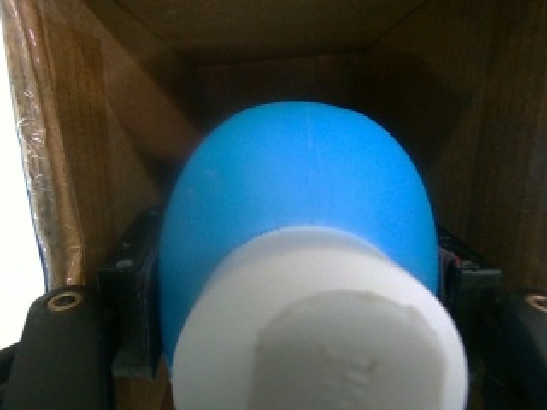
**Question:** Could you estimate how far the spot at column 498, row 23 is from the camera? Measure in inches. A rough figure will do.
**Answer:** Approx. 4 in

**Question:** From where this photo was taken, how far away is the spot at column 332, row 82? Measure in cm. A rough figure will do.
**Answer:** Approx. 24 cm

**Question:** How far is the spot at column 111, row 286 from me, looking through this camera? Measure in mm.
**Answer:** Approx. 66 mm

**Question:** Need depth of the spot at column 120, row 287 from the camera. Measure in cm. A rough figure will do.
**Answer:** Approx. 7 cm

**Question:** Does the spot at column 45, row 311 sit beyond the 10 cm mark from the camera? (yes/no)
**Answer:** No

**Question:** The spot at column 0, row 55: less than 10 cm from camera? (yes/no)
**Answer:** No

